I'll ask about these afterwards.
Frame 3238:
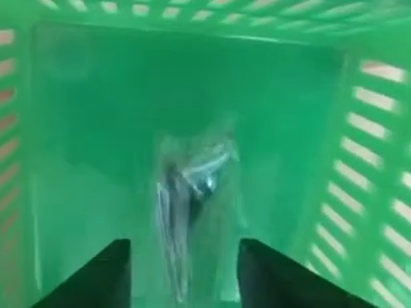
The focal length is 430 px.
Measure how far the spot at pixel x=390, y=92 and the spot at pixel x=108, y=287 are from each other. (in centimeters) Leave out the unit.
8.0
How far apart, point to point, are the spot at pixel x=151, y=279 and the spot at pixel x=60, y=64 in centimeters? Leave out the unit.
7.5
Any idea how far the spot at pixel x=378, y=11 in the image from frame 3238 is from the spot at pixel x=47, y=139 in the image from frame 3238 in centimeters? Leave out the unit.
8.7
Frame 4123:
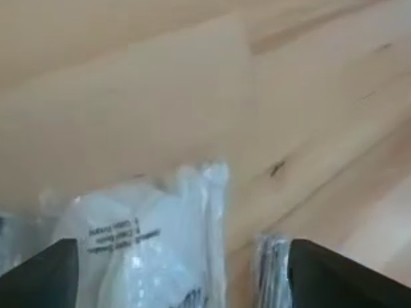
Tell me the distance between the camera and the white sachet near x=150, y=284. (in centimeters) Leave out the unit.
12.3
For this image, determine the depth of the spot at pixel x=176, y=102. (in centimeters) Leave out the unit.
16.5
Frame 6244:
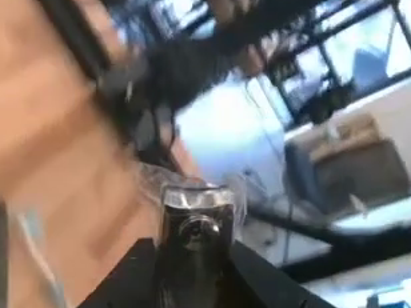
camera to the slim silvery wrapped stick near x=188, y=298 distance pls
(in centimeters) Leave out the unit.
9.1
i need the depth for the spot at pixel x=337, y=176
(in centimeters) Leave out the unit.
351.4
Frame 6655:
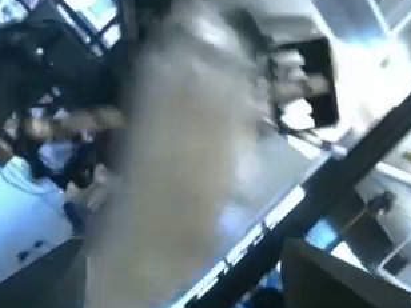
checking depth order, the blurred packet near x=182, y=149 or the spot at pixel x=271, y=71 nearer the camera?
blurred packet near x=182, y=149
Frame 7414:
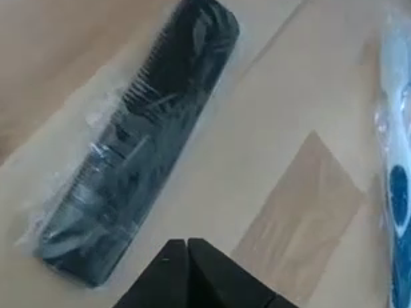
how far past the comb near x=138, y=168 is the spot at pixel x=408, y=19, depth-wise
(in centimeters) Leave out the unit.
11.5
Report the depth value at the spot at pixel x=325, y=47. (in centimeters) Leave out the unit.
22.3
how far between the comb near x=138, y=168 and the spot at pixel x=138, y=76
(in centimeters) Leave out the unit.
3.4
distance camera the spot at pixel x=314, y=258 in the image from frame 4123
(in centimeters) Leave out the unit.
9.5
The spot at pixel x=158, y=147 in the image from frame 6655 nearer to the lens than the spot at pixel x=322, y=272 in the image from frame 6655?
no
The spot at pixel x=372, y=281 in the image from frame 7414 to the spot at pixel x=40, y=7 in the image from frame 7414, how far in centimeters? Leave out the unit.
19.2
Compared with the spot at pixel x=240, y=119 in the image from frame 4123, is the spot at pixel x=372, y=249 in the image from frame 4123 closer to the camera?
no
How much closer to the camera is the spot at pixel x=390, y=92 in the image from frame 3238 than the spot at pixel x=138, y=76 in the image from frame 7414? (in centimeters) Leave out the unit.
5.1
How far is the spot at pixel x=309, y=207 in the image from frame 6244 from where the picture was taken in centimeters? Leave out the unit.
336.8
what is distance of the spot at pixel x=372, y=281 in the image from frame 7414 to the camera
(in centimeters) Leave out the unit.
21.8
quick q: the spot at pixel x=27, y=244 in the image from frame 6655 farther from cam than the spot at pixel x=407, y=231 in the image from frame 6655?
no
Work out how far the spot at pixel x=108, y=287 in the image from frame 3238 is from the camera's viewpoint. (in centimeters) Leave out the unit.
7.2
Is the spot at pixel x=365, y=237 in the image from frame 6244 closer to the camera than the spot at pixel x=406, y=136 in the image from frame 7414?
no
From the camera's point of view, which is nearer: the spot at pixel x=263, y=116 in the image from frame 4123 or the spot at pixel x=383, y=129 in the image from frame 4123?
spot at pixel x=263, y=116 in the image from frame 4123
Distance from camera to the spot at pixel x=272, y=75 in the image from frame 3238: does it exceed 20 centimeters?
no
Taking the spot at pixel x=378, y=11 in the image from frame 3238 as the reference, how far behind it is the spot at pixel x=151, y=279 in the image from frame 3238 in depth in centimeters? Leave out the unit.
6.1
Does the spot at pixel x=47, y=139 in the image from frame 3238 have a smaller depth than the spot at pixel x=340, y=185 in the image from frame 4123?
yes
